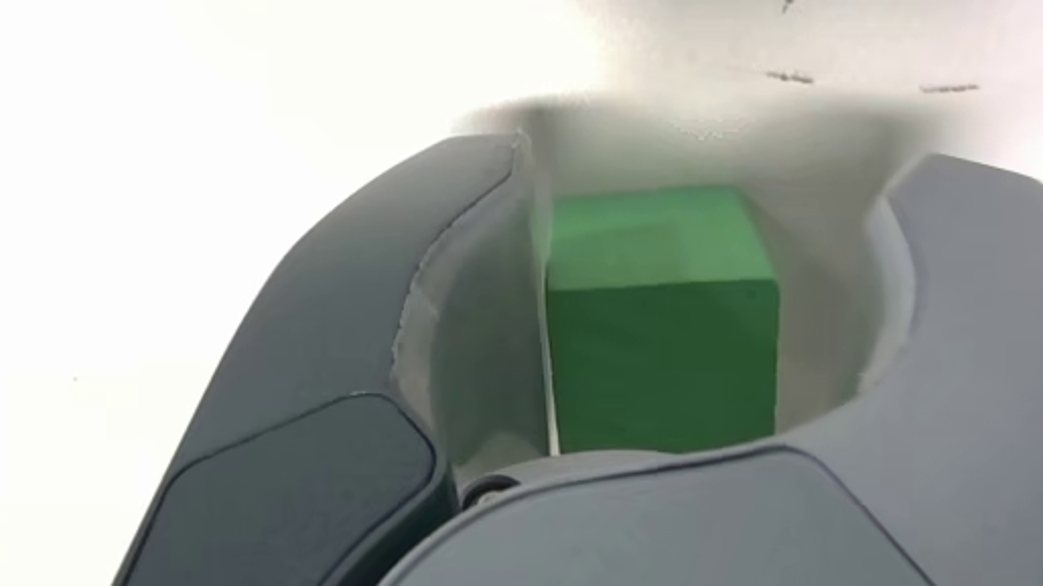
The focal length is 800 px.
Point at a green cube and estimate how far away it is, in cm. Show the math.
Position in the image: (662, 321)
Opposite edges: (548, 319), (778, 319)
Apparent size = 778 − 548 = 230 px
Physical size ≈ 3.7 cm
Depth = focal length × physical size / apparent size = 800 × 3.7 / 230 = 12.9 cm
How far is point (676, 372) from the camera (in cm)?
13.1
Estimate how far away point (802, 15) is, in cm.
15.2
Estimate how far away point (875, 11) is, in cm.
15.1
